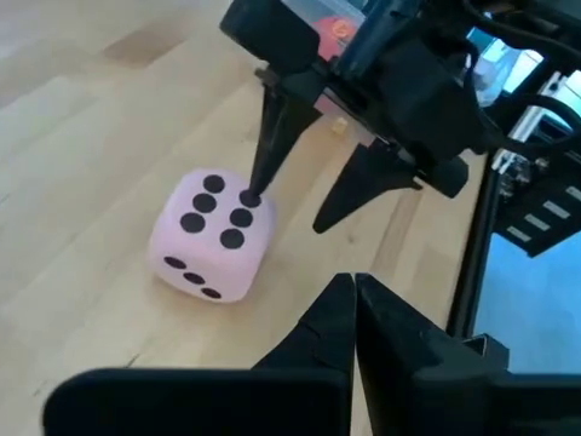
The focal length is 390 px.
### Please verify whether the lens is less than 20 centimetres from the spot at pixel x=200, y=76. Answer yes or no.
No.

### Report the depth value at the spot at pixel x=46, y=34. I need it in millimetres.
441 millimetres.

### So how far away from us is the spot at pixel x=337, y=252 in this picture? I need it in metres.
0.41 metres.

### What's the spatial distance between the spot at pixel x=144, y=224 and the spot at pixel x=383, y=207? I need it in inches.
10 inches.

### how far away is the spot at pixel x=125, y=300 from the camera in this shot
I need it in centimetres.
32 centimetres.

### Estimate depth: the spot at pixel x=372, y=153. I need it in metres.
0.25 metres.

